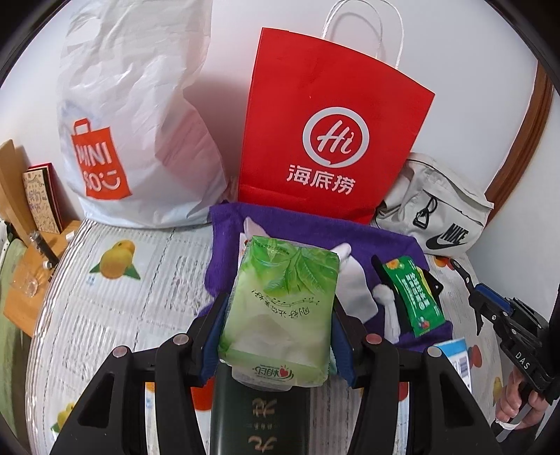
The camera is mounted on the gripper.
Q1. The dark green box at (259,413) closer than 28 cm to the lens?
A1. Yes.

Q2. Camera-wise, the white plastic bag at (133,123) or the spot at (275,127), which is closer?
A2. Should be the white plastic bag at (133,123).

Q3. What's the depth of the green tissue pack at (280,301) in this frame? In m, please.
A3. Maybe 0.10 m.

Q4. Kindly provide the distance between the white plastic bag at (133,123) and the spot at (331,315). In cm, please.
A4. That's roughly 21 cm.

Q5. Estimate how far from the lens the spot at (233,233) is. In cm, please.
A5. 27 cm, roughly.

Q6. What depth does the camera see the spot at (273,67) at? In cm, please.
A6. I'd say 17 cm.

